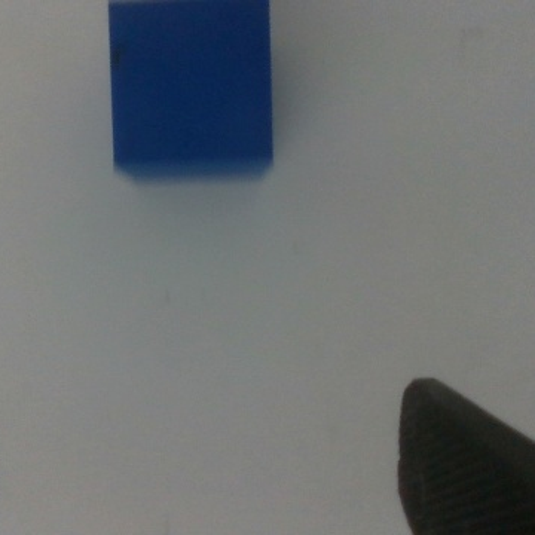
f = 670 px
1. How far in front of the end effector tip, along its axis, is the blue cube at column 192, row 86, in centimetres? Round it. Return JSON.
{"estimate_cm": 12}
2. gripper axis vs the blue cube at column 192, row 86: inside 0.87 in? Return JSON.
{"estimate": false}
